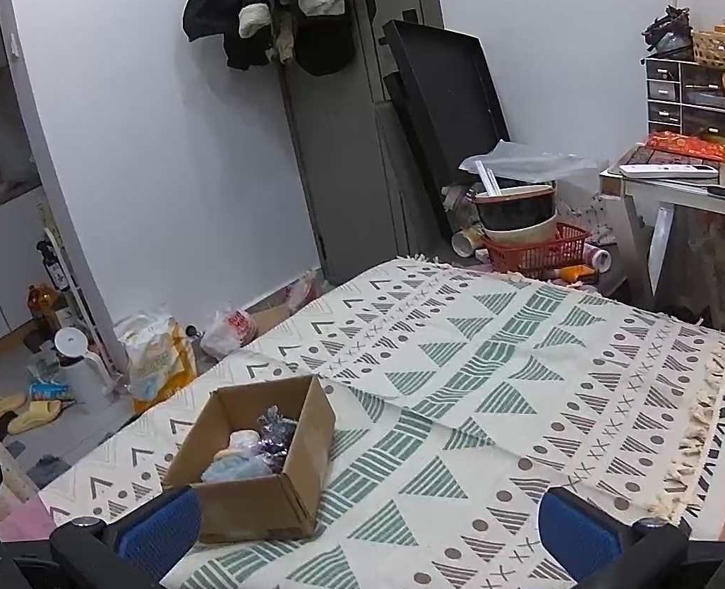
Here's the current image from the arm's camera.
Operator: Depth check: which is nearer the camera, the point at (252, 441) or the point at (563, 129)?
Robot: point at (252, 441)
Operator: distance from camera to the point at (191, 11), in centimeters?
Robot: 148.6
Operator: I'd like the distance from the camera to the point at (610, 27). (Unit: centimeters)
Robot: 103.1
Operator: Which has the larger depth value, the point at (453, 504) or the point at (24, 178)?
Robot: point at (24, 178)
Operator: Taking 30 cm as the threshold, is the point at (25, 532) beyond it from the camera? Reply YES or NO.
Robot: YES.
